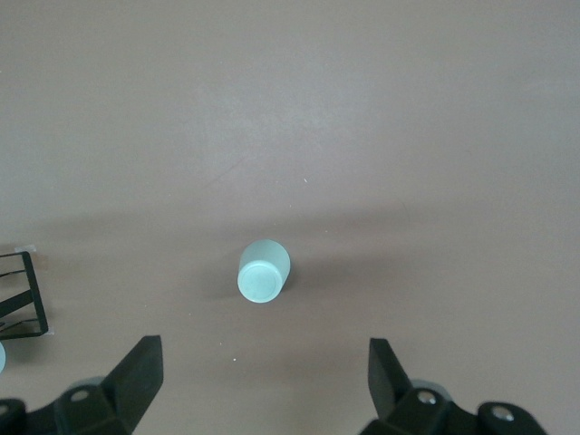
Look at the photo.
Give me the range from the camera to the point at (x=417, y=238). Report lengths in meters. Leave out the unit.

0.515

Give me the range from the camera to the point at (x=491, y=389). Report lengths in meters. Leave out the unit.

0.550

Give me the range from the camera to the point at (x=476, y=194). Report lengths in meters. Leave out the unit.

0.505

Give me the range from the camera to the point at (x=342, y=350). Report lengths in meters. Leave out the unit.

0.543

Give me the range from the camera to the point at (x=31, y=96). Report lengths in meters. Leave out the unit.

0.489

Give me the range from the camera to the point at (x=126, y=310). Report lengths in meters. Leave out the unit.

0.536

